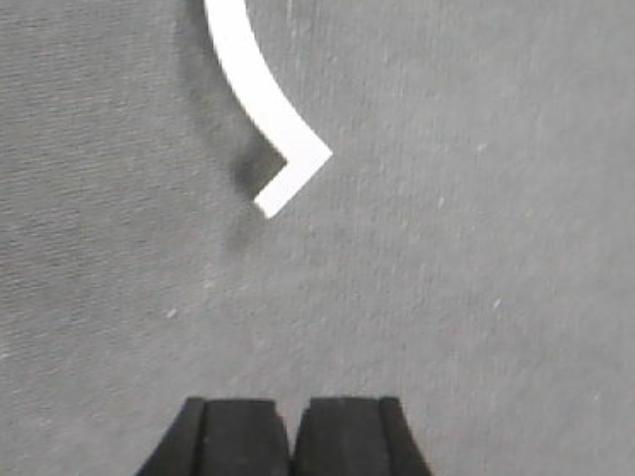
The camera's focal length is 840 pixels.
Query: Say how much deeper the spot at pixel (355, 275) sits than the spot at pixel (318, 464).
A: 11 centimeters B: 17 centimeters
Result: B: 17 centimeters
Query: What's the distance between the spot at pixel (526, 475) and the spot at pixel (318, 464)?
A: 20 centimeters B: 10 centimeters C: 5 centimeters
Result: A: 20 centimeters
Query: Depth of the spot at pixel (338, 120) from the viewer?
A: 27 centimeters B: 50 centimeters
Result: A: 27 centimeters
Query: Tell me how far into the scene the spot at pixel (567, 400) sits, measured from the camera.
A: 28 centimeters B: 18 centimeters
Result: A: 28 centimeters
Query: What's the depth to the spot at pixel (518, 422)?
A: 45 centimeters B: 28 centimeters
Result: B: 28 centimeters
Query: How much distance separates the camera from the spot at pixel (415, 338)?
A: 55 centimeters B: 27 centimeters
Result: B: 27 centimeters
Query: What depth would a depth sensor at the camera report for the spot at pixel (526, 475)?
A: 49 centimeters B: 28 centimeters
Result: B: 28 centimeters
